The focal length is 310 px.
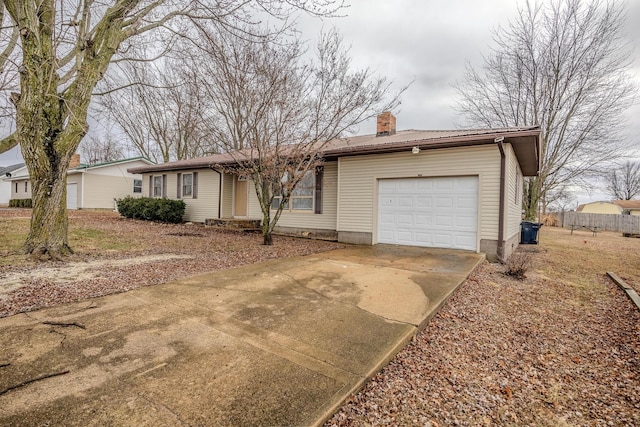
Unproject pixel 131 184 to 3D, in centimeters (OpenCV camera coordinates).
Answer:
(-1359, -209, 2248)

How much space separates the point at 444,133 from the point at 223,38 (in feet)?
22.3

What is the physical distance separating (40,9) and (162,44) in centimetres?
260

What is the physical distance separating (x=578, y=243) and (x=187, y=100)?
1675 cm

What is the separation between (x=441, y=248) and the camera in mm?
8258

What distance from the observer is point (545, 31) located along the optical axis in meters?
15.9

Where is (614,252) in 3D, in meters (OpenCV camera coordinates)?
(10.25, 1.36, 10.85)

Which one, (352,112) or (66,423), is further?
(352,112)

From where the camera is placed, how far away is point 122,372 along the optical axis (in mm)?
2203

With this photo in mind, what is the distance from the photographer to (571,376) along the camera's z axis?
2680 mm

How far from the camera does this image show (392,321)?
329 cm

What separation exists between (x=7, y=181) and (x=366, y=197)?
38.9 metres

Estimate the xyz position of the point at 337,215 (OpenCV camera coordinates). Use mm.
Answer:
(563, 64, 10031)

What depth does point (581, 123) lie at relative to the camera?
16.5 metres

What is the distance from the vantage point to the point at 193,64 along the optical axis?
8664mm

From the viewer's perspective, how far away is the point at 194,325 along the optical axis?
120 inches

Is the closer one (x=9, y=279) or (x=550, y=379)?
(x=550, y=379)

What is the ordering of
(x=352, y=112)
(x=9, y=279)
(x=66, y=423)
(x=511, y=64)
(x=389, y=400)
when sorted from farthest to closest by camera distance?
(x=511, y=64) > (x=352, y=112) > (x=9, y=279) > (x=389, y=400) > (x=66, y=423)

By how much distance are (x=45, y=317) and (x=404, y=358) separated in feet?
11.7

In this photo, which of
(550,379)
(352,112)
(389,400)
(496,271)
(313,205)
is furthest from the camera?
(313,205)

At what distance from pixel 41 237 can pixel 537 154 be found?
40.2 feet

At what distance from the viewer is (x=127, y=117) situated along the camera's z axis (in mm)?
23156

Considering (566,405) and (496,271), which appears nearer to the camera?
(566,405)
